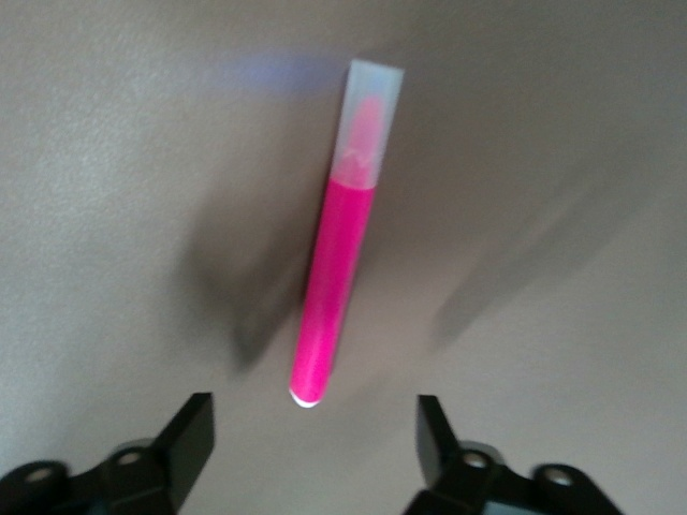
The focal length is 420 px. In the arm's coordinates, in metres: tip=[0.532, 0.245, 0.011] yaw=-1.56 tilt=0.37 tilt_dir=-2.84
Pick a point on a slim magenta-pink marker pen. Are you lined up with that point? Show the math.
Slim magenta-pink marker pen: pixel (373, 85)
Spot straight below the gripper: (317, 393)
Offset right in the picture: about 0.022 m
Offset up in the picture: about 0.118 m
Picture right, in the arm's axes = (cos(yaw), sin(yaw)) = (cos(-1.56), sin(-1.56)) = (0.011, -1.000)
Picture up, in the arm's axes = (-sin(yaw), cos(yaw)) = (1.000, 0.011)
Move = offset right * picture right + offset up * picture up = 0.022 * (0.011, -1.000) + 0.118 * (1.000, 0.011) = (0.118, -0.021) m
New position = tip + move = (0.532, 0.245) + (0.118, -0.021) = (0.650, 0.224) m
Length of the move = sqrt(0.118^2 + (-0.021)^2) = 0.120 m
Lined up (within 0.02 m)? 0.120 >= 0.02, so no
